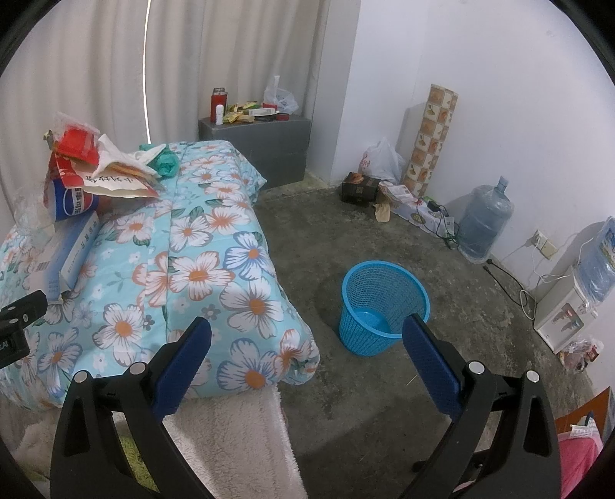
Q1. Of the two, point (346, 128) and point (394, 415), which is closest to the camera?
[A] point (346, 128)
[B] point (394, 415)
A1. B

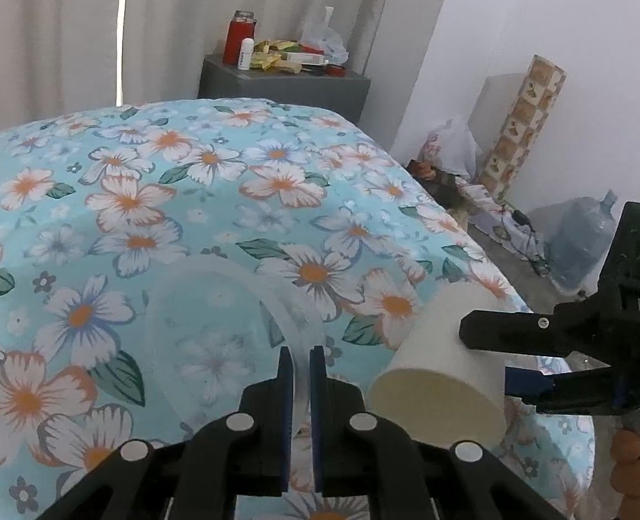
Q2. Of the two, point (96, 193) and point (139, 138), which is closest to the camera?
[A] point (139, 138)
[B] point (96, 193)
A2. B

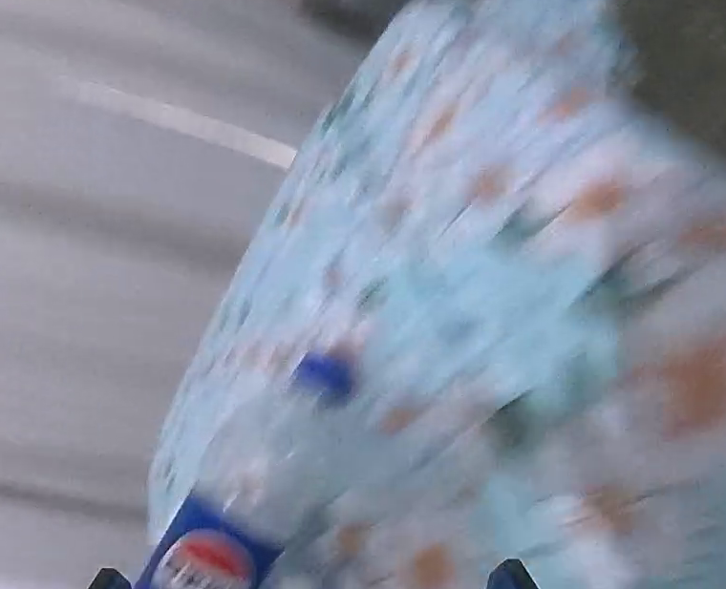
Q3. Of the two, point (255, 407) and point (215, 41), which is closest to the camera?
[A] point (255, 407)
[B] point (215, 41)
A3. A

